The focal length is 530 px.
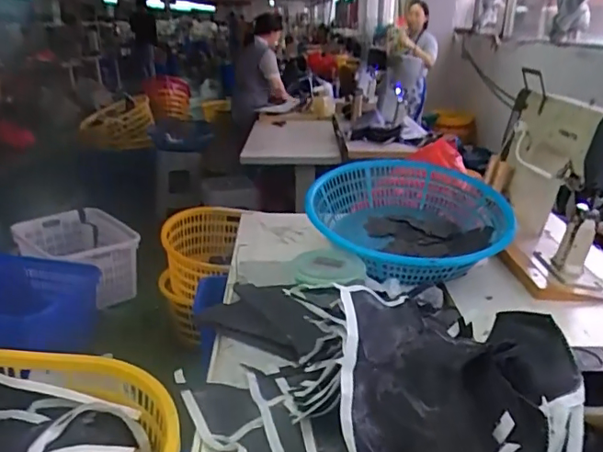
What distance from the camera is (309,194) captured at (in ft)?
4.97

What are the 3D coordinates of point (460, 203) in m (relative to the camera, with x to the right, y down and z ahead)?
(0.505, -0.072, 1.687)

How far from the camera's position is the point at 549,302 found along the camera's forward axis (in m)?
1.30

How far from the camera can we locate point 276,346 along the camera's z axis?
1.08 metres

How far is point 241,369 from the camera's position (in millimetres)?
1017

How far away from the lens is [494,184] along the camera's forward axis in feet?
5.87

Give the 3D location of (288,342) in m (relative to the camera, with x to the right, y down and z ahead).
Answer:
(-0.027, 0.236, 1.076)

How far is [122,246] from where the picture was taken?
8.553 ft

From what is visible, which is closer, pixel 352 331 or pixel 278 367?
pixel 352 331

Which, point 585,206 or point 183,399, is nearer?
point 183,399

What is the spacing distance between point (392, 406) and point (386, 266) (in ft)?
2.06

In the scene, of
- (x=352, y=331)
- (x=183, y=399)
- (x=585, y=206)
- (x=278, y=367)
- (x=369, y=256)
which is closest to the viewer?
(x=352, y=331)

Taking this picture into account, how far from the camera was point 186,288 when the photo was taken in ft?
7.50

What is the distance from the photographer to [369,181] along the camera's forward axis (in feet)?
5.77

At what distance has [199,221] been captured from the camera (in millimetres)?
2563

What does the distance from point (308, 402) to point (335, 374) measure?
0.07 meters

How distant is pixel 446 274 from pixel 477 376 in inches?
26.78

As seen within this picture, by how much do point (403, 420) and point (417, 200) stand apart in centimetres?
120.9

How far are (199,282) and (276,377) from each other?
1.25 metres

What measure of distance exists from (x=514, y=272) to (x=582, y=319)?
0.33 m

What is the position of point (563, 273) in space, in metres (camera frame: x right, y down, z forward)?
(0.720, 0.130, 1.454)

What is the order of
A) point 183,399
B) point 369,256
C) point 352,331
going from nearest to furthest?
point 352,331
point 183,399
point 369,256

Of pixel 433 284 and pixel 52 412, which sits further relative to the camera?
pixel 433 284
